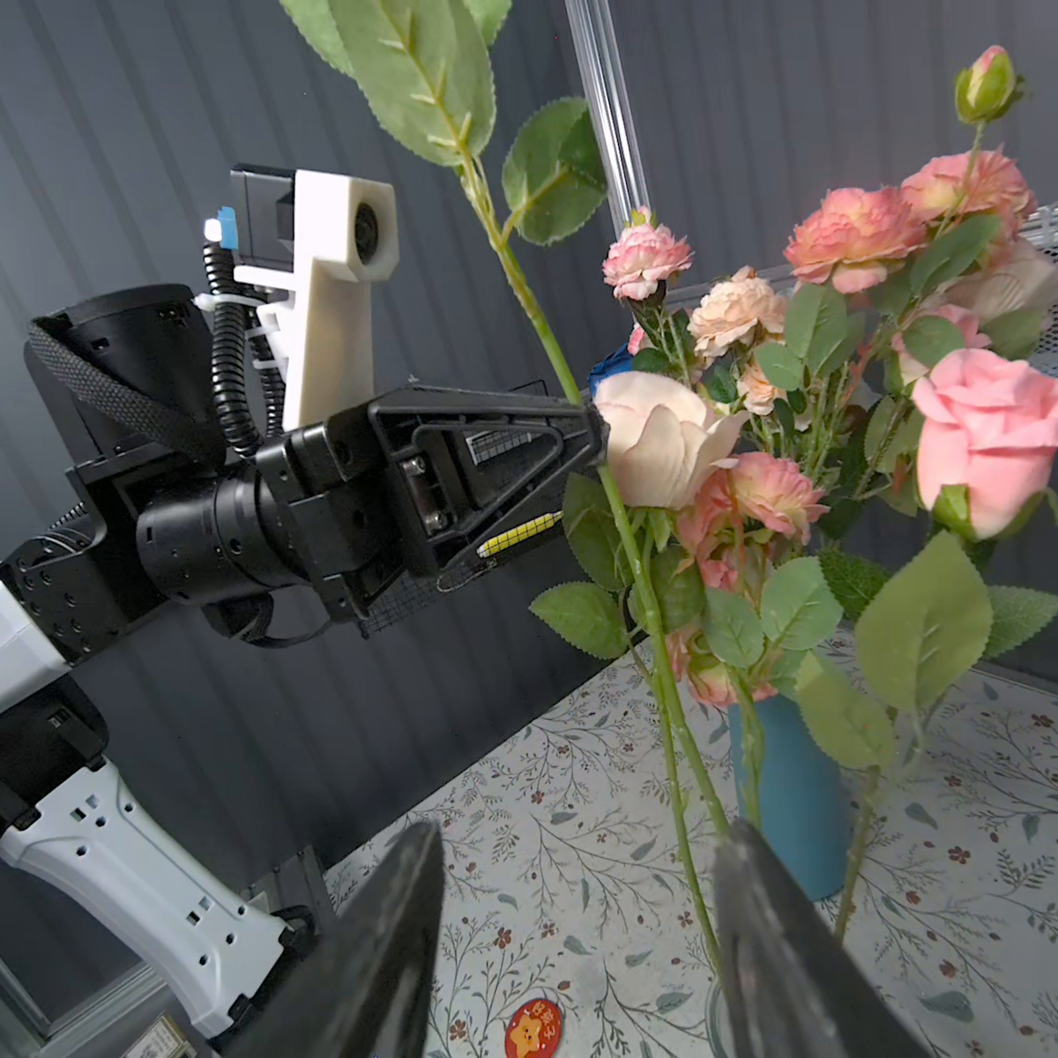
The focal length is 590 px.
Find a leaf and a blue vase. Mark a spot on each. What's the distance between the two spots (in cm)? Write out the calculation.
Leaf: at (414, 41), depth ≈ 16.8 cm
Blue vase: at (802, 795), depth ≈ 48.6 cm
Difference across the image ≈ 41.1 cm
Depth difference = 48.6 - 16.8 = 31.8 cm
Total distance = sqrt(difference across the image^2 + depth difference^2) = sqrt(41.1^2 + 31.8^2) = 52.0 cm
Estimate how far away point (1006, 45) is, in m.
0.506
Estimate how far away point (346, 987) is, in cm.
6.3
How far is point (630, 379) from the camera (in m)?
0.267
